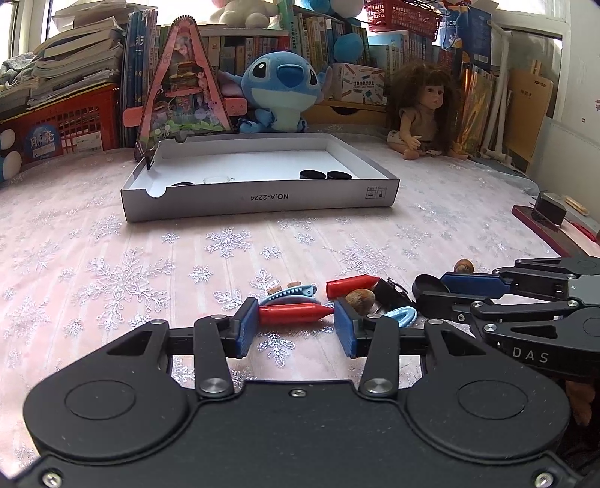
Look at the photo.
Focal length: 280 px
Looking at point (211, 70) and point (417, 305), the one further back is point (211, 70).
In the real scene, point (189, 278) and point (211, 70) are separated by 14 inches, point to point.
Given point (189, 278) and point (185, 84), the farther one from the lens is point (185, 84).
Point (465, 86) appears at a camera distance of 25 inches.
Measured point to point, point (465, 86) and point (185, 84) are 29 inches apart.
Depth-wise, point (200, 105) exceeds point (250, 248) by 7 inches.
